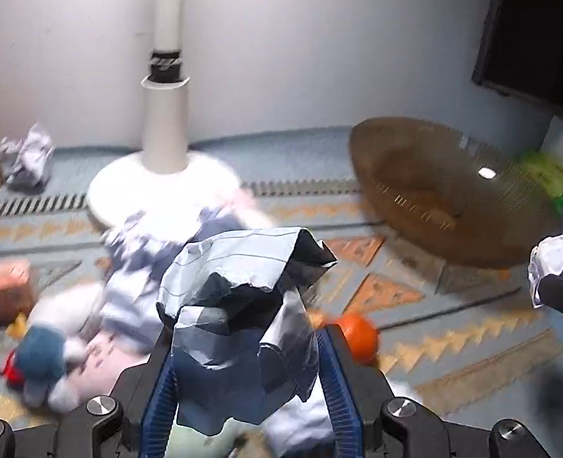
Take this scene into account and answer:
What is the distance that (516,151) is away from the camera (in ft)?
2.167

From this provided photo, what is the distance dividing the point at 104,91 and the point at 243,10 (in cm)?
18.7

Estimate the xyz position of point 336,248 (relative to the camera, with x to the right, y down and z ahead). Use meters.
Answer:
(0.054, 0.019, 0.369)

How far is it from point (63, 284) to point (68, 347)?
100 millimetres

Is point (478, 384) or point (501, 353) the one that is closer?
point (478, 384)

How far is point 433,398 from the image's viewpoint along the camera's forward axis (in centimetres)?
24.9

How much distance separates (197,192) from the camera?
1.243ft

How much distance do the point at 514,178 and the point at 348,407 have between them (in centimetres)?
48.4

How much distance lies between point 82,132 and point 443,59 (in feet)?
1.676

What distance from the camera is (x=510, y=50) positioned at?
386 millimetres

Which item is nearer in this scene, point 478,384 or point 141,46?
point 478,384

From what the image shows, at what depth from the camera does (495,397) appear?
0.252m

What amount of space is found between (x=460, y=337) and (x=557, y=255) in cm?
12.4

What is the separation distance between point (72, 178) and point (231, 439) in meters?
0.345

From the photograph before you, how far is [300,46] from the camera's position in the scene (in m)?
0.433

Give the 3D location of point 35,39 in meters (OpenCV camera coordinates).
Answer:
(-0.269, -0.215, 0.322)

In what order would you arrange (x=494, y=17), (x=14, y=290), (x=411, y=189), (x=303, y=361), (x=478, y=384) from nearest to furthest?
1. (x=303, y=361)
2. (x=14, y=290)
3. (x=478, y=384)
4. (x=494, y=17)
5. (x=411, y=189)

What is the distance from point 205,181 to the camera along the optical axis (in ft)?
1.295

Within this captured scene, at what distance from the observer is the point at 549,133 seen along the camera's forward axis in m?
0.555

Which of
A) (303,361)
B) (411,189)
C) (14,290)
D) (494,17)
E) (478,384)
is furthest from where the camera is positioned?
(411,189)

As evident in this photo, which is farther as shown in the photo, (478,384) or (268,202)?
(268,202)

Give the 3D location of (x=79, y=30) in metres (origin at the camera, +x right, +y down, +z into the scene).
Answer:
(-0.218, -0.223, 0.338)

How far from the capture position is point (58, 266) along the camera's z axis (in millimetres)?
290
